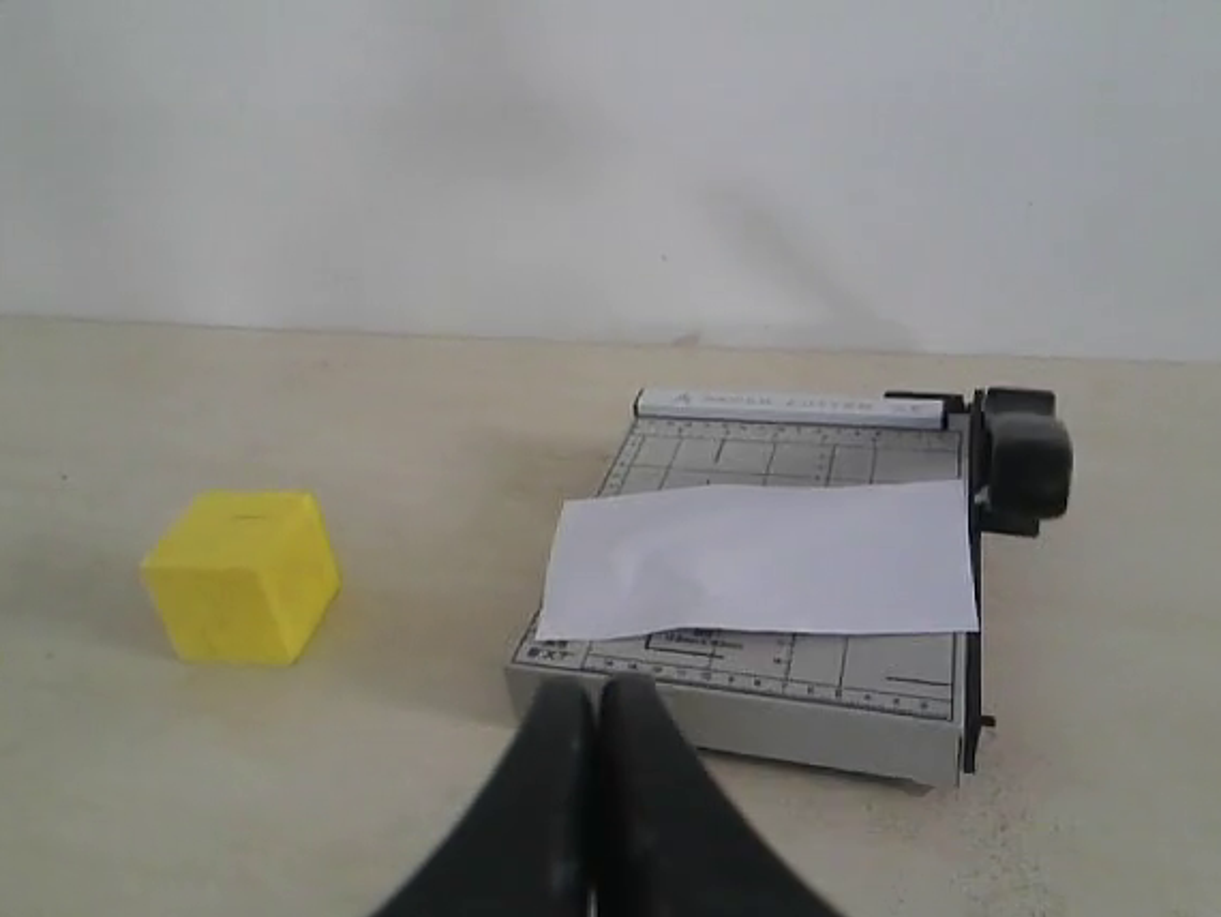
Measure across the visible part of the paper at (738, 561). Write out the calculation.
True size ≈ 18.3 cm
Edge pixels: (549, 566), (969, 556)
Size in pixels = √((969 − 549)² + (566 − 556)²) = 420 px
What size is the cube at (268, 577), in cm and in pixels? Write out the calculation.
True size ≈ 9.4 cm
Edge pixels: (142, 577), (339, 577)
Size in pixels = 339 − 142 = 197 px
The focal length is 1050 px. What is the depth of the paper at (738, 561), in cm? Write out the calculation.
Distance = focal length × true size ÷ size in pixels = 1050 × 18.3 ÷ 420 = 45.8 cm
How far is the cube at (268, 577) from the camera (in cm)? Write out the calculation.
Distance = focal length × true size ÷ size in pixels = 1050 × 9.4 ÷ 197 = 50.1 cm
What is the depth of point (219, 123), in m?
0.770
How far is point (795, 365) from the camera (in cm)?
70.2
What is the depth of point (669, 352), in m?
0.741
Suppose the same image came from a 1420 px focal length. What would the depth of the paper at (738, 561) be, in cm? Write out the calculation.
Distance = focal length × true size ÷ size in pixels = 1420 × 18.3 ÷ 420 = 61.9 cm
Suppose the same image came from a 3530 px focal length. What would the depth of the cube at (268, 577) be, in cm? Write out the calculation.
Distance = focal length × true size ÷ size in pixels = 3530 × 9.4 ÷ 197 = 168.4 cm
